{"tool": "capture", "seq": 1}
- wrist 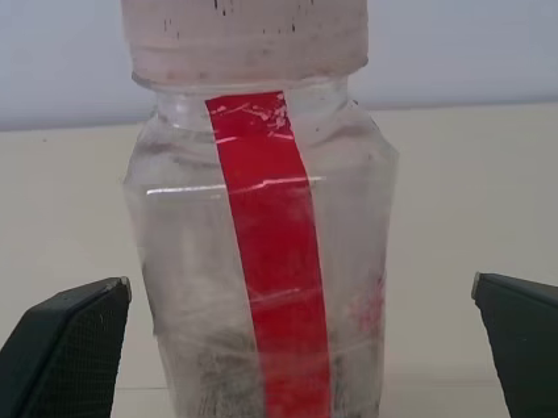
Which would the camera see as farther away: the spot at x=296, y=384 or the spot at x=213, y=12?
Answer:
The spot at x=296, y=384 is farther.
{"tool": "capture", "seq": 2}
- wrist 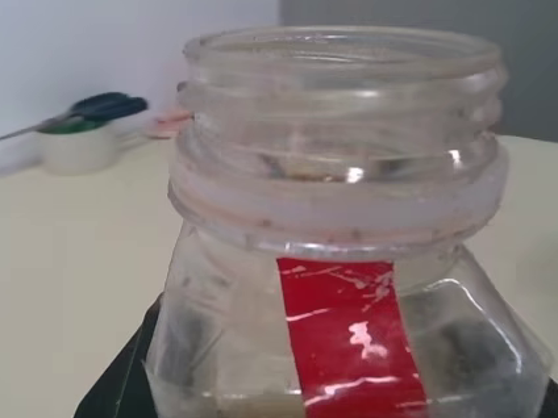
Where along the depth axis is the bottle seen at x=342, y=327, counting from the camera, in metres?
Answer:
Maybe 0.060 metres.
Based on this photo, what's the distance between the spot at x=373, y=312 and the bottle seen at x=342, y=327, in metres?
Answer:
About 0.004 metres, straight-line.
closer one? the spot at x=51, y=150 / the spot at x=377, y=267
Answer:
The spot at x=377, y=267.
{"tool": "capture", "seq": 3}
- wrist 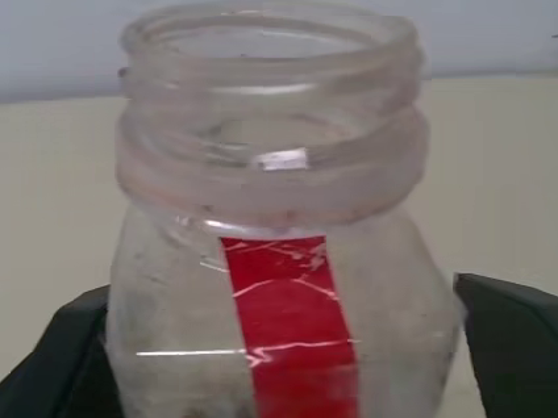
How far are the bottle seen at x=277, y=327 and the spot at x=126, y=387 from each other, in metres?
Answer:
About 0.023 metres.
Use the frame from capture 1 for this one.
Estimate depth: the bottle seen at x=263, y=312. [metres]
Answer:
It's roughly 0.086 metres from the lens.
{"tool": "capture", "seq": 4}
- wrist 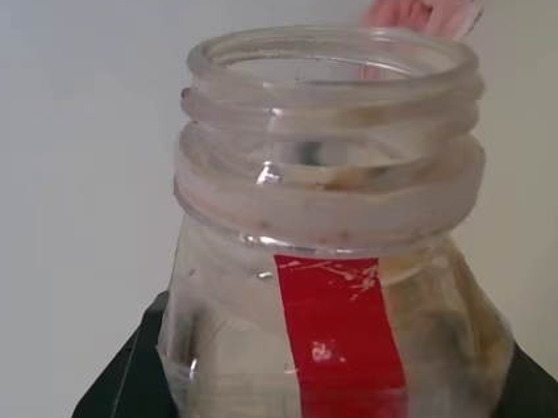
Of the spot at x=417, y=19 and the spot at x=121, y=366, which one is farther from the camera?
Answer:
The spot at x=417, y=19 is the more distant one.
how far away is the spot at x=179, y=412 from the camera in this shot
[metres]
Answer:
Estimated at 0.063 metres.
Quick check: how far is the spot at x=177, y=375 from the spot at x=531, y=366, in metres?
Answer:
Somewhere around 0.051 metres.
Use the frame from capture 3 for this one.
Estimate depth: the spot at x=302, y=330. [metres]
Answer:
Somewhere near 0.069 metres.
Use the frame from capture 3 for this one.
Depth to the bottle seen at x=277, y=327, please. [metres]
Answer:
About 0.069 metres.
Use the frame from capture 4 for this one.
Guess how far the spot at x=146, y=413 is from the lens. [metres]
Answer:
Roughly 0.061 metres from the viewpoint.
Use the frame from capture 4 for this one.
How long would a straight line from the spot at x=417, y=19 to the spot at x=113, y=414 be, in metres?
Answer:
Estimated: 0.602 metres.
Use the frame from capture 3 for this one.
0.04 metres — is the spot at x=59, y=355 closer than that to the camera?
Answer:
no
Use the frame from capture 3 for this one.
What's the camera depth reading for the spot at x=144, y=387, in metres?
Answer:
The spot at x=144, y=387 sits about 0.069 metres away.
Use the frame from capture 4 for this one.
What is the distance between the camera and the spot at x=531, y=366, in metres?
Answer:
I'd say 0.074 metres.
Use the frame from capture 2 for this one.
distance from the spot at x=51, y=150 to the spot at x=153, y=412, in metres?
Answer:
About 0.557 metres apart.
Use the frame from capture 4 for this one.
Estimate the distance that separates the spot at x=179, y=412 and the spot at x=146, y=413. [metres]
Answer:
0.004 metres or so.
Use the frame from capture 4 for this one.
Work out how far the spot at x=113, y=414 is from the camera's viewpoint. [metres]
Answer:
0.060 metres or so.
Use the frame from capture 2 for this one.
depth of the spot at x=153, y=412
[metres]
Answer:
Looks like 0.060 metres.
